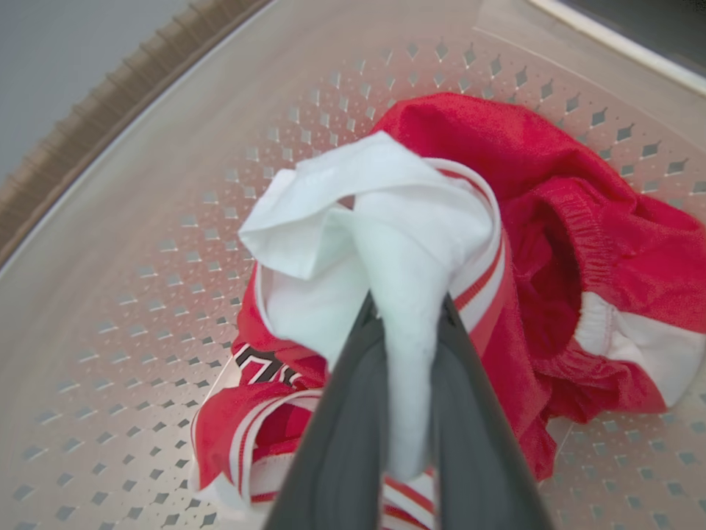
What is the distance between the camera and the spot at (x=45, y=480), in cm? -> Somewhere near 13.5 cm.
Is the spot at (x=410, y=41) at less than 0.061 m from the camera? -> no
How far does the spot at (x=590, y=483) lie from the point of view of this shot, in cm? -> Roughly 16.5 cm.
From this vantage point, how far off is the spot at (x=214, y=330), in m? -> Somewhere near 0.194 m.
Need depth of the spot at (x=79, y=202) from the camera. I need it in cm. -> 11.1 cm from the camera.
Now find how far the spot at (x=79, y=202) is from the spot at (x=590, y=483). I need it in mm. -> Approximately 240 mm.
